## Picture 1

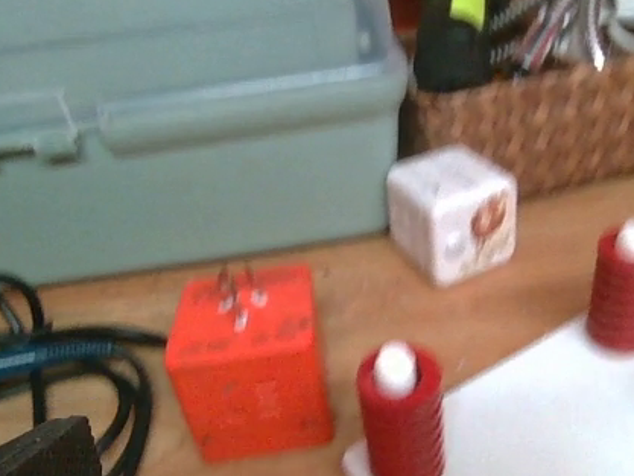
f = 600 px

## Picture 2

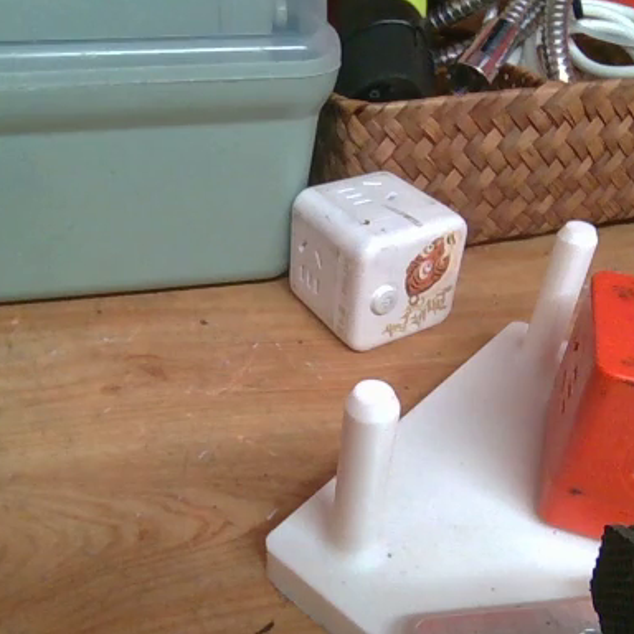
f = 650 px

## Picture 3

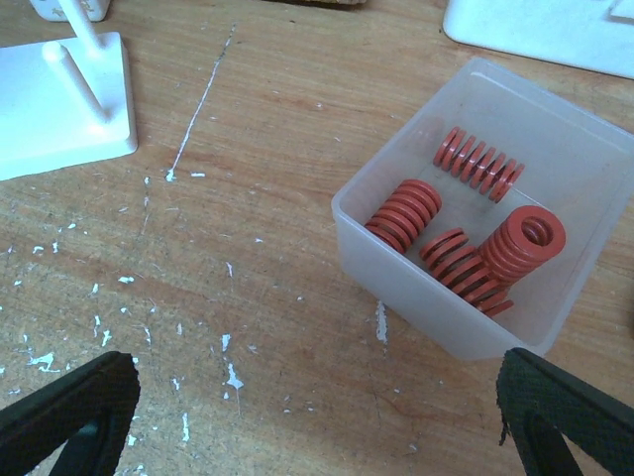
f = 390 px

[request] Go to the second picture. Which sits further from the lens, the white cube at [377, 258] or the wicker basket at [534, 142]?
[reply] the wicker basket
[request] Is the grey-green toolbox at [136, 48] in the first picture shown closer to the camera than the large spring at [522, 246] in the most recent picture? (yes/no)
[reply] no
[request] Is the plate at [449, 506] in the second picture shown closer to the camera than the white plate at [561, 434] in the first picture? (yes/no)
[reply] yes
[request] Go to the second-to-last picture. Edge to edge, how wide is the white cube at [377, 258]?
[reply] roughly 77 millimetres
